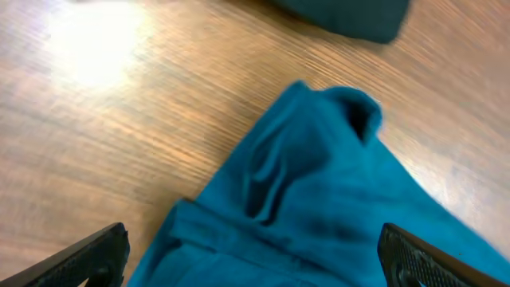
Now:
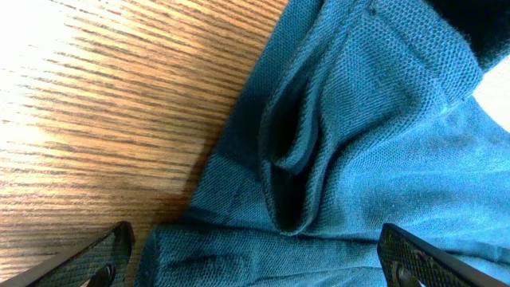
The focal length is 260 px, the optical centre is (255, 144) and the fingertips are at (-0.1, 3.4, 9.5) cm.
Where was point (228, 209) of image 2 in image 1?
[220, 201]
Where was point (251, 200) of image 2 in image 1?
[233, 199]
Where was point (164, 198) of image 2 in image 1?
[187, 186]
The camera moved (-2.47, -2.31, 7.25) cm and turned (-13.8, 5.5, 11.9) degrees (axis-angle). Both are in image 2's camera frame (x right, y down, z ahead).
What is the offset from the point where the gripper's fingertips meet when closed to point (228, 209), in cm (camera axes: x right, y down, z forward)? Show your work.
Same point in image 1: (220, 201)
Lens distortion: small
Without the rotation = (220, 201) rotated by (13.8, -5.5, -11.9) degrees = (202, 147)
Shift in y = 147 - 209 = -62 px
Pixels from centre = 147 - 144 = 3 px
Depth = (focal length · move down - pixels from centre · move ahead) / shift = (260 · (-2.31) - 3 · 7.25) / (-62) = (-600.6 - 21.75) / (-62) = -622.35 / (-62) = 10.0 cm
Right of the camera = (x - centre x) · depth / focal length = (228 - 255) · 10.0 / 260 = -1.0 cm
Down from the camera = (y - centre y) · depth / focal length = (209 - 144) · 10.0 / 260 = 2.5 cm
From the fingertips = (right, down, depth) - fingertips = (-1.0, 2.5, 10.0) - (-0.1, 3.4, 9.5) = (-0.9, -0.9, 0.5) cm
Would closing now pinch that exact spot? maybe
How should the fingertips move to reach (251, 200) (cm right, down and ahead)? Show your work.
Same point in image 1: (233, 199)
Lens distortion: small
Without the rotation = (233, 199) rotated by (13.8, -5.5, -11.9) degrees = (214, 142)
Shift in y = 142 - 200 = -58 px
Pixels from centre = 142 - 144 = -2 px
Depth = (focal length · move down - pixels from centre · move ahead) / shift = (260 · (-2.31) - (-2) · 7.25) / (-58) = (-600.6 - (-14.5)) / (-58) = -586.1 / (-58) = 10.1 cm
Right of the camera = (x - centre x) · depth / focal length = (251 - 255) · 10.1 / 260 = -0.2 cm
Down from the camera = (y - centre y) · depth / focal length = (200 - 144) · 10.1 / 260 = 2.2 cm
From the fingertips = (right, down, depth) - fingertips = (-0.2, 2.2, 10.1) - (-0.1, 3.4, 9.5) = (-0.1, -1.2, 0.6) cm
Would closing now pinch that exact spot? maybe
